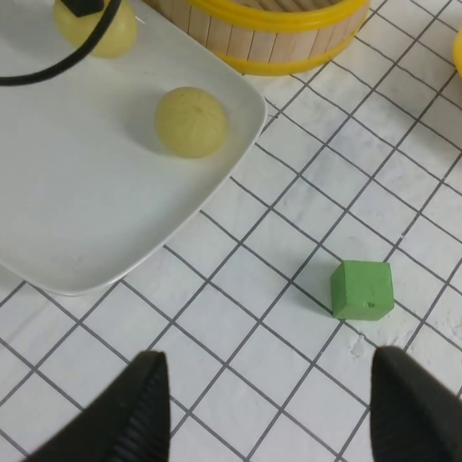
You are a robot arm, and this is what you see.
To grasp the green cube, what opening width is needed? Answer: 43 mm
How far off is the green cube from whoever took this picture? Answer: 404 mm
